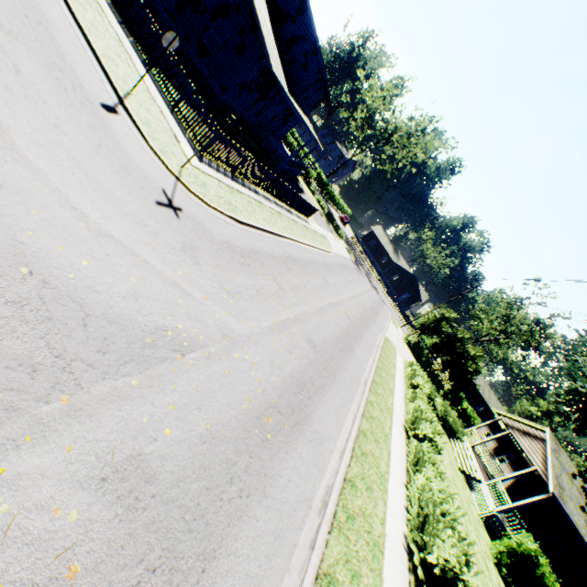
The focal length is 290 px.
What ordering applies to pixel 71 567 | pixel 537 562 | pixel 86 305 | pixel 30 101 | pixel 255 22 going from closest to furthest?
pixel 71 567 < pixel 86 305 < pixel 30 101 < pixel 537 562 < pixel 255 22

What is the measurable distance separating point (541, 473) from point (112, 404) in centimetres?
2582

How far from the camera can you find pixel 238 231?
11227 millimetres

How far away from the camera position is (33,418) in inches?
128

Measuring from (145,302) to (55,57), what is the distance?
23.8 feet

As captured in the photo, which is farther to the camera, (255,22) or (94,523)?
(255,22)

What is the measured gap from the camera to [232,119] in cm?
912

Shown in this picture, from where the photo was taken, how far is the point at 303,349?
403 inches

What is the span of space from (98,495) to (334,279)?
767 inches

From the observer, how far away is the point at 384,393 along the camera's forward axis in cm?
1572

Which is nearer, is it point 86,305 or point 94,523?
point 94,523

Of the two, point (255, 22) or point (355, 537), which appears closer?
point (355, 537)

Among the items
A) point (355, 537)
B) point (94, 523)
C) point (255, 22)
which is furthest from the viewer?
point (255, 22)

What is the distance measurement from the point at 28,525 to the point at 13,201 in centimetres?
429

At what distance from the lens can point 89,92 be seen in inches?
311

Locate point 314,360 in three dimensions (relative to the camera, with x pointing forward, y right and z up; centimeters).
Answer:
(1052, 74, -242)

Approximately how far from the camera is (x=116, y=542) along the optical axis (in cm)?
327

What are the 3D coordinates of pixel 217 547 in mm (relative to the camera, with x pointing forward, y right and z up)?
(4160, -1073, -3595)

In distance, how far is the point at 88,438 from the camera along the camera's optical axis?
357 centimetres

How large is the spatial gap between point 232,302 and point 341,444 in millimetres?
5395

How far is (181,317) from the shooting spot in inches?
238

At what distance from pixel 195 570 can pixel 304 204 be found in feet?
72.5

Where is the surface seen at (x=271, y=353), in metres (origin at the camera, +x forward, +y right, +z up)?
(8.28, -0.63, -1.70)
